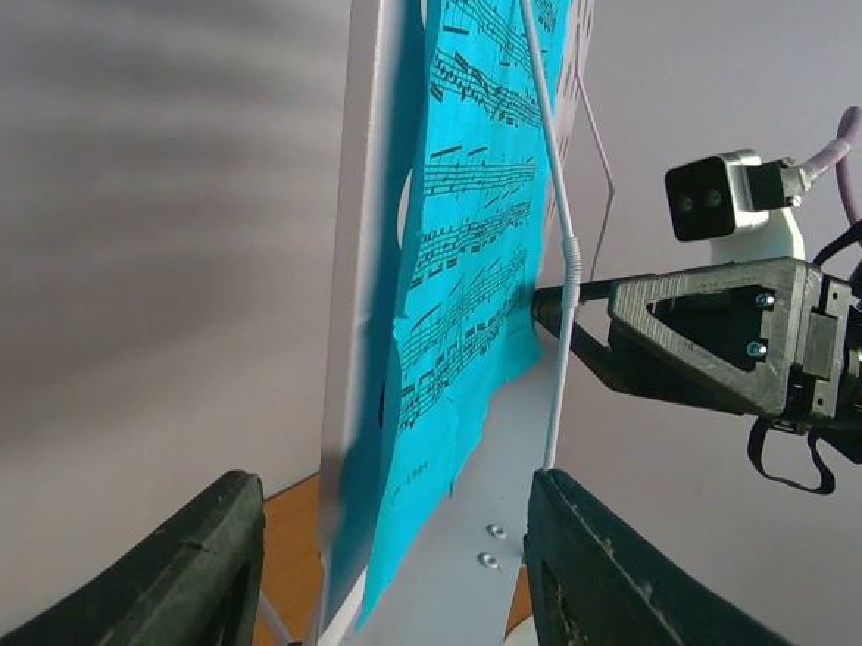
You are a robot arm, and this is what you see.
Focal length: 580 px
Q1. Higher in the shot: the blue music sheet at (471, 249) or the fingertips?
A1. the blue music sheet at (471, 249)

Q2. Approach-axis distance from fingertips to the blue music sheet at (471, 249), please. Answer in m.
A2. 0.08

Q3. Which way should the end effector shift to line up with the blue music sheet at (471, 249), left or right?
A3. right

